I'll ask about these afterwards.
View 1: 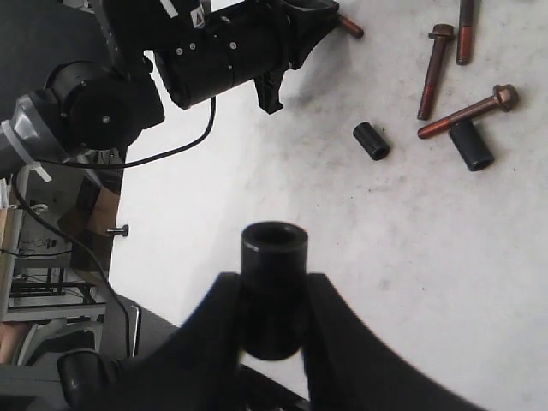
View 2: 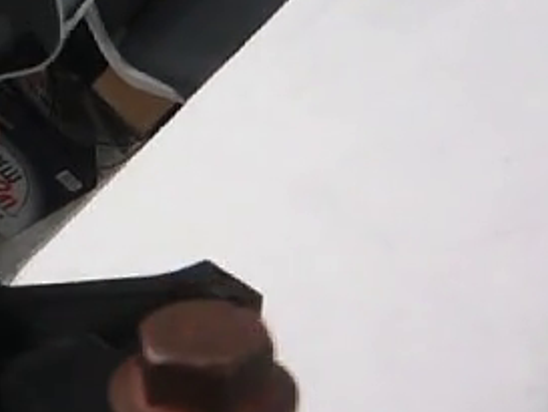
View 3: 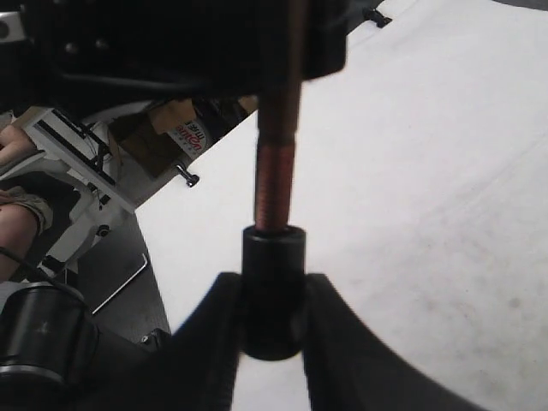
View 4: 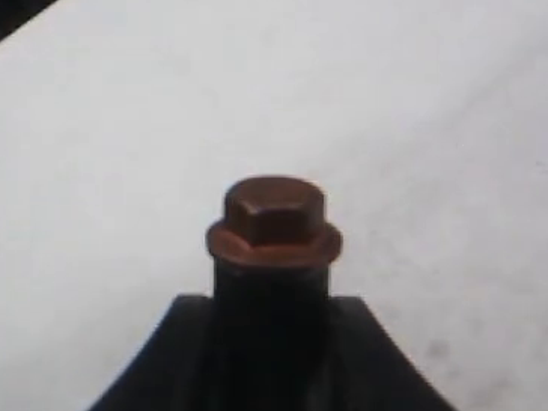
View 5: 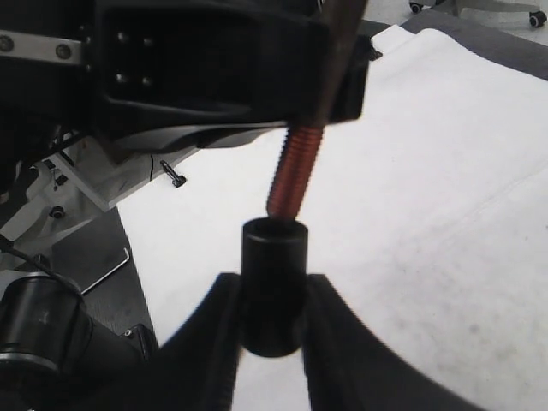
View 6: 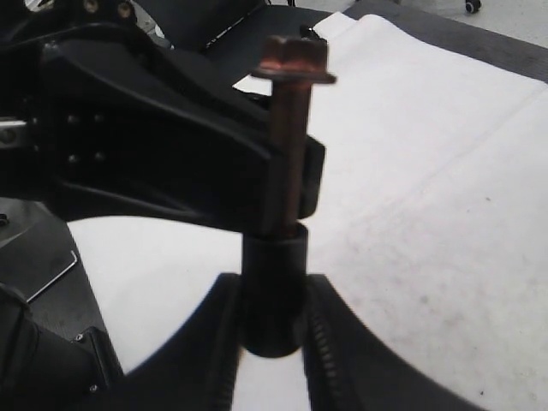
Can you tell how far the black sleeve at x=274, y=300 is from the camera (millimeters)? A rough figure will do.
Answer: 108
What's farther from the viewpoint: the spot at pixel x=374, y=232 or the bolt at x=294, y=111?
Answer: spot at pixel x=374, y=232
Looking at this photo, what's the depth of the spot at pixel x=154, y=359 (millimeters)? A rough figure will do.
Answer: 74
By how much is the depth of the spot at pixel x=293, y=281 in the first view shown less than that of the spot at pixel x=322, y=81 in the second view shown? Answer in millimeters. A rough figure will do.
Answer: 562
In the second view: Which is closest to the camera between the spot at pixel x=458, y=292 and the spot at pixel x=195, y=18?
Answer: spot at pixel x=458, y=292
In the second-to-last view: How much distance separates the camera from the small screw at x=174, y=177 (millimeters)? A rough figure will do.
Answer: 703
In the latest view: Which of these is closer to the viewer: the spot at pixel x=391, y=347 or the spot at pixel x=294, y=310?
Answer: spot at pixel x=294, y=310
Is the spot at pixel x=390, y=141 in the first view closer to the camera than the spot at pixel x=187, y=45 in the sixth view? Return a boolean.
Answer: true
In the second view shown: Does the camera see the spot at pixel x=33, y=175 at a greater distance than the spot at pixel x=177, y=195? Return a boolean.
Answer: true
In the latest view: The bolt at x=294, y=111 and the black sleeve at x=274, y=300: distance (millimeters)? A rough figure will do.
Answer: 49
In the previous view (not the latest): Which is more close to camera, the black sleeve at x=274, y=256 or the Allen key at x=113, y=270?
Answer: black sleeve
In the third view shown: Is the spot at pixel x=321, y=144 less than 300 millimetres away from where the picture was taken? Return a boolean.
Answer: false
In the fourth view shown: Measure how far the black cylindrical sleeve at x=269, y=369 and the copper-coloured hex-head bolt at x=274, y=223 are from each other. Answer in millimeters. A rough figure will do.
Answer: 21
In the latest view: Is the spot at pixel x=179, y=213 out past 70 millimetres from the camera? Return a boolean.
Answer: true
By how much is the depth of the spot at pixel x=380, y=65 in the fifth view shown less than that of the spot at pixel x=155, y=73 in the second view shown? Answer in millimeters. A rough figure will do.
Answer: 769
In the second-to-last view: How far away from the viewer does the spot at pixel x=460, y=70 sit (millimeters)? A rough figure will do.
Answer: 624
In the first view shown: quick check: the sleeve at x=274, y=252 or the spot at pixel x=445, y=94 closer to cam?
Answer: sleeve at x=274, y=252
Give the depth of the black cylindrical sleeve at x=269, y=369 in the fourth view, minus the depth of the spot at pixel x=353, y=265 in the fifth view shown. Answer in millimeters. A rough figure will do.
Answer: -363
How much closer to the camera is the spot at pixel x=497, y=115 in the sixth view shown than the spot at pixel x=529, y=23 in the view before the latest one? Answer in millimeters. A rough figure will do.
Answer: 1213
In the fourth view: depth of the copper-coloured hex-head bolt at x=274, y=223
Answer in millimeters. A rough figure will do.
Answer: 104
